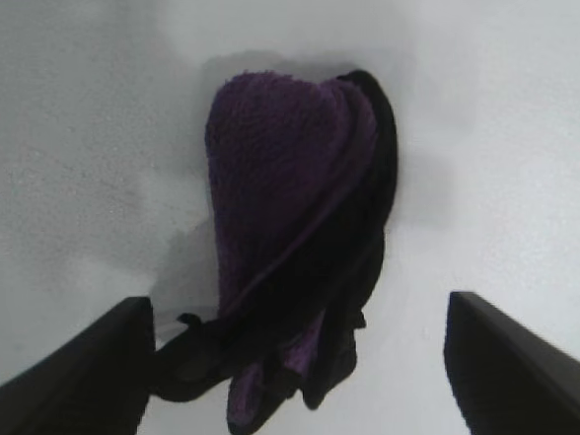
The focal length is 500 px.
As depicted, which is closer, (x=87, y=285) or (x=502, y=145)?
(x=502, y=145)

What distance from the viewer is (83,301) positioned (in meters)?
0.186

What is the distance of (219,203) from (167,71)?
0.048 metres

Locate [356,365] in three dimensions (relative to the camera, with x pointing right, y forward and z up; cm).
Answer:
(2.3, 17.4, -5.0)

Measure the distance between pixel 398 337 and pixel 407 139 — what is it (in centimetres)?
6.8

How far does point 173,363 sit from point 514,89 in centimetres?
13.3

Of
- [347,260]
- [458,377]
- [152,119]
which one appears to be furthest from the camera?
[152,119]

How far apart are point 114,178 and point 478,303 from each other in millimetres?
122

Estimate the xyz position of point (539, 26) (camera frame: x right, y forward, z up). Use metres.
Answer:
(0.073, 0.147, 0.056)

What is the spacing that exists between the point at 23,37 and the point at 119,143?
4.5 centimetres

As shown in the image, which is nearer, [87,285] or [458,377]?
[458,377]

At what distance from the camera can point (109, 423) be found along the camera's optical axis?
97 mm

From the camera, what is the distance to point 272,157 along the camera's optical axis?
5.36 inches

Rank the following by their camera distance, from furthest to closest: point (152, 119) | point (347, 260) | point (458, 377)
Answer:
point (152, 119), point (347, 260), point (458, 377)

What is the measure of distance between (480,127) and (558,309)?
66 mm

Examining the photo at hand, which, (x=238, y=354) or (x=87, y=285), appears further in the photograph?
(x=87, y=285)

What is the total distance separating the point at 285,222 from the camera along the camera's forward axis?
0.472 feet

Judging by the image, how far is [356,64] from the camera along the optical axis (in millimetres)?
155

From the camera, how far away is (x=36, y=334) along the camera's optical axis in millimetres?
191

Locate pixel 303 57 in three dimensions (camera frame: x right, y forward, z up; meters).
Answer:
(0.004, 0.155, 0.050)

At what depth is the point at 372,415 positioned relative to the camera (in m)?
0.186

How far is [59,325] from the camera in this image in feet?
0.621

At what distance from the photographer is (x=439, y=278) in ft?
0.557
